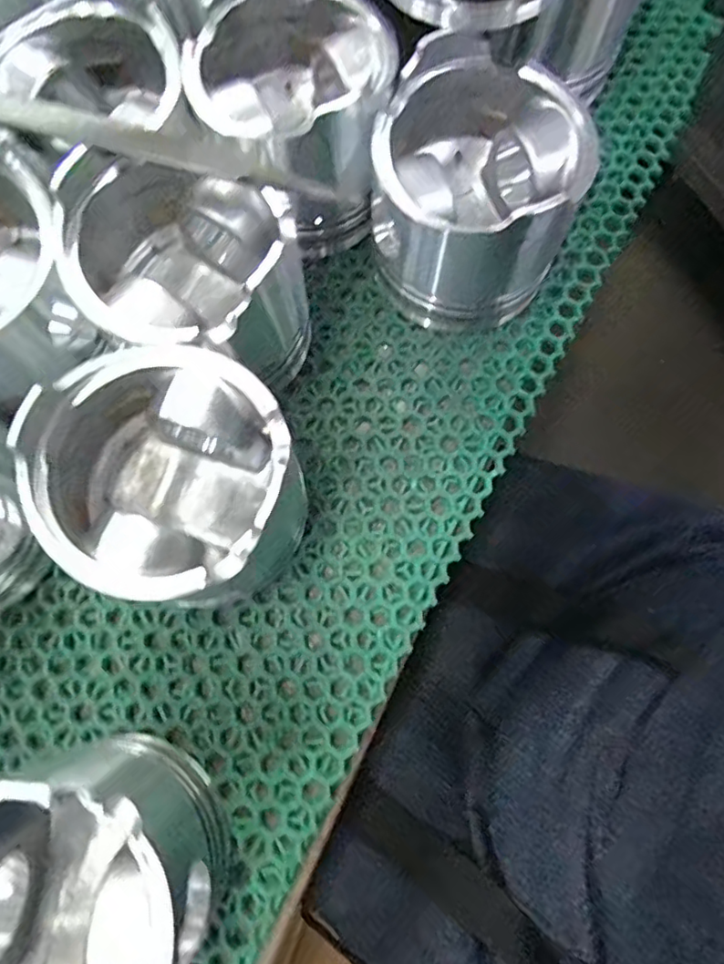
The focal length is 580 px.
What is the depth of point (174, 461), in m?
0.194
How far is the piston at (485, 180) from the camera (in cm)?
27.0
